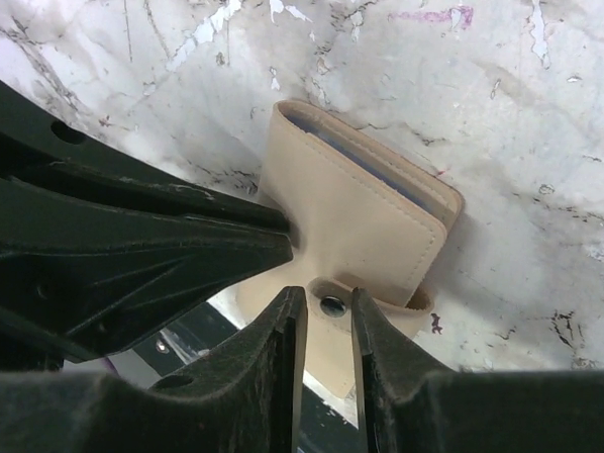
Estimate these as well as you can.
To bring the tool in line with the card holder at (371, 212), nudge it right.
